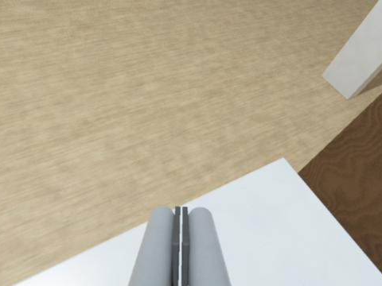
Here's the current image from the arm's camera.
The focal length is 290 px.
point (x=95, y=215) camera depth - 3 feet
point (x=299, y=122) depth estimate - 5 feet
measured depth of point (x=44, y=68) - 4 feet
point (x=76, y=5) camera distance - 6 feet
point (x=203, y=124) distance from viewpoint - 5 feet
